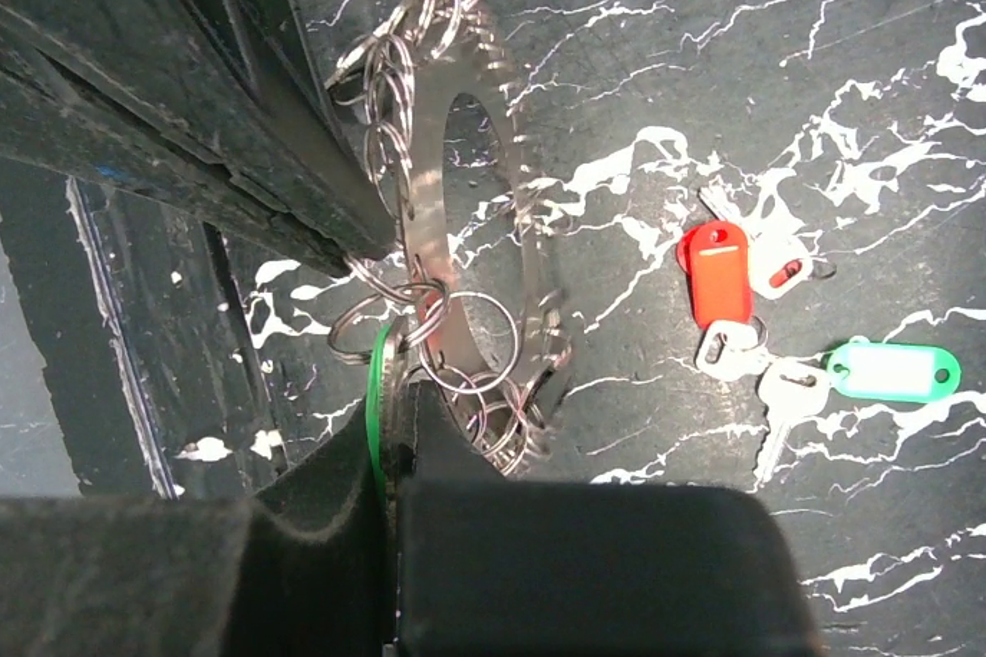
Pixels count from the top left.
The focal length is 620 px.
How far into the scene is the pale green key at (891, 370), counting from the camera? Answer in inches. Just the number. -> 10
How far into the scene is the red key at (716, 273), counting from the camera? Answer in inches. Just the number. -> 10
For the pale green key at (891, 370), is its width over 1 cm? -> Yes
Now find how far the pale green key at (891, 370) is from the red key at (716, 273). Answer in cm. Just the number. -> 8
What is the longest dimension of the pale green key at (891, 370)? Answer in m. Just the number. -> 0.05
